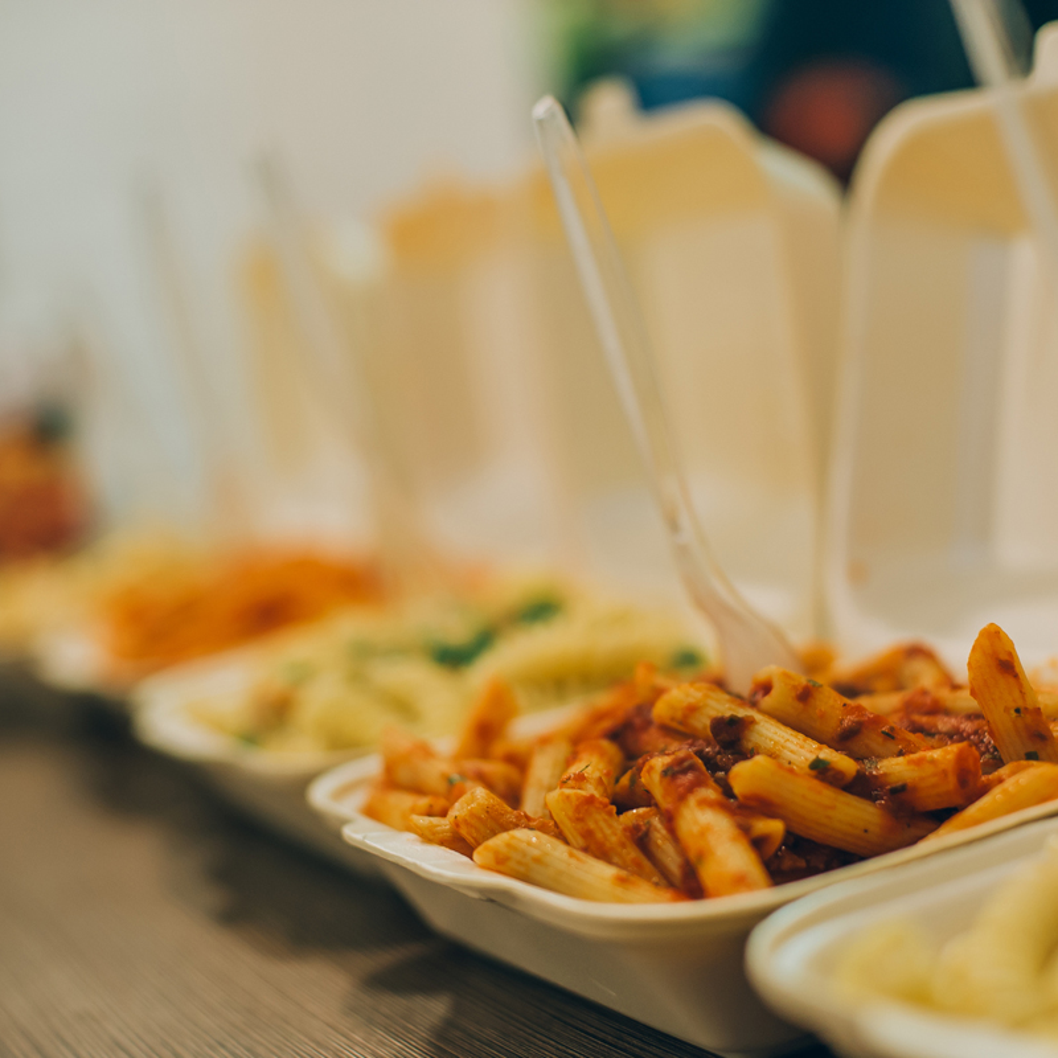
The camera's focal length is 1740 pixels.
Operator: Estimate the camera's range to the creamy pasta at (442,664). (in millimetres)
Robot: 459
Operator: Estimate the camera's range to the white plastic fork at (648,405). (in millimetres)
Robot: 358
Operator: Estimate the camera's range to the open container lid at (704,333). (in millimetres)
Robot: 492
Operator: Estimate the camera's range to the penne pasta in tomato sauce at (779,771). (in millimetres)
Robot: 296
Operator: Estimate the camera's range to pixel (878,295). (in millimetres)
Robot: 414
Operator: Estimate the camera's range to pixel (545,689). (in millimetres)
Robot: 428
